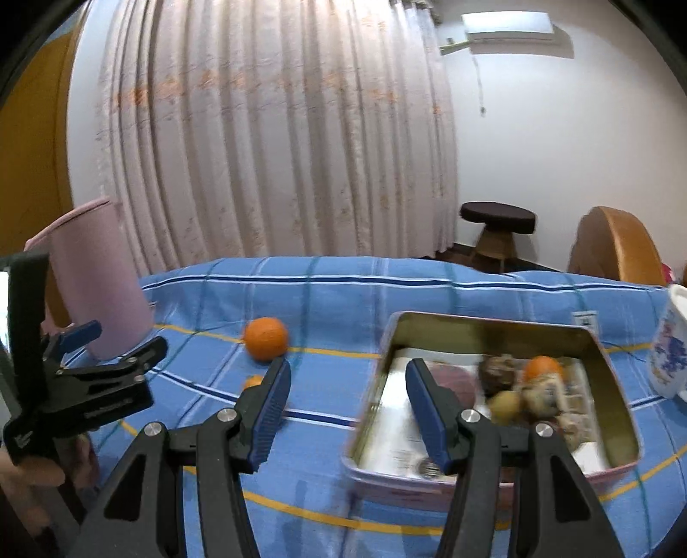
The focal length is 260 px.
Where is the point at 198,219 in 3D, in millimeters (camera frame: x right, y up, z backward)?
(-550, 284, -840)

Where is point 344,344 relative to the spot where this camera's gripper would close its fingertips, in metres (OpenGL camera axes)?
(-0.003, -0.013, -0.134)

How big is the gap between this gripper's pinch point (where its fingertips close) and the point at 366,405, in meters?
0.035

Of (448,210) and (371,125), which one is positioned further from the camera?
(448,210)

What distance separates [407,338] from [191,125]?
3.466 ft

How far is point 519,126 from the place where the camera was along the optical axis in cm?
148.8

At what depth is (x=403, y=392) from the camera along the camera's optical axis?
20.2cm

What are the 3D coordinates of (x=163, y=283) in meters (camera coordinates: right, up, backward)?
(-0.307, 0.020, -0.365)

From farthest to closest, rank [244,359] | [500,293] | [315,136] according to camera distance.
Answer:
[315,136] > [244,359] > [500,293]

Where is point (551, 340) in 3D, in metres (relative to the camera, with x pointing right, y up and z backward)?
(0.191, -0.041, -0.187)

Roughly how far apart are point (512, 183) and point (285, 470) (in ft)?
8.012

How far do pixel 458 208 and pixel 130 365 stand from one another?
254.3 cm

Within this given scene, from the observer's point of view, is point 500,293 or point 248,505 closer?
point 248,505

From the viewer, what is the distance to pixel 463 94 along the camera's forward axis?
1650 mm

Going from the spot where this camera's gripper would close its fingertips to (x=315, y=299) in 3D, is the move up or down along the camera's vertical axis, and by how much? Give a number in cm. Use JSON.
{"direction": "up", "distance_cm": 3.2}

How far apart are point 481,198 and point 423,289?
90.02 inches

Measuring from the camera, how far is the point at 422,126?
1.586m

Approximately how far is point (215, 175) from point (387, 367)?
94.2 cm

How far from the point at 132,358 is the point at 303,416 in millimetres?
138

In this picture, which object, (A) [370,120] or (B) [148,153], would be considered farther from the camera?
(A) [370,120]

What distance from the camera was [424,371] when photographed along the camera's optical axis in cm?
10.2

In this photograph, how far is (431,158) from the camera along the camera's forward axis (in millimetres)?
1742

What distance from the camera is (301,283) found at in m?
0.291

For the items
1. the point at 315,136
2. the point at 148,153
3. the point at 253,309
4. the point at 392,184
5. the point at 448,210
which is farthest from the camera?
the point at 448,210

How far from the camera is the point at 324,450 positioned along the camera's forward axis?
6.48 inches

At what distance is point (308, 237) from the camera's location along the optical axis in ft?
4.119

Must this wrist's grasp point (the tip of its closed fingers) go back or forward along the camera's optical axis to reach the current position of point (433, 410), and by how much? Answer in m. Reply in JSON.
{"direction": "back", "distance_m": 0.049}
